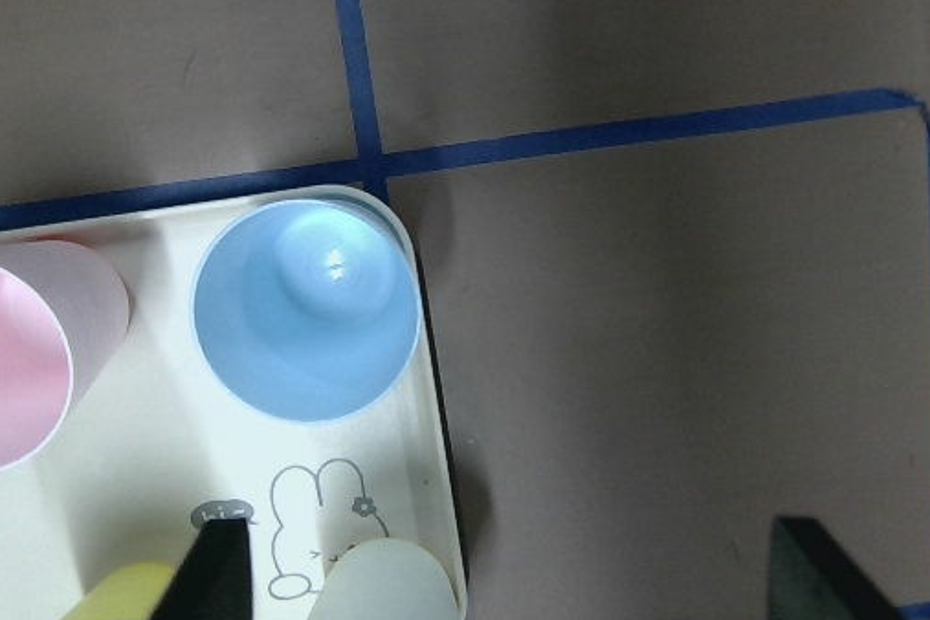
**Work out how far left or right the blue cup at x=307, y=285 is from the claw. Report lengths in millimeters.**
Left: 76 millimeters

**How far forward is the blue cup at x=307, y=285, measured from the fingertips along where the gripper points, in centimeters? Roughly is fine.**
21 centimeters

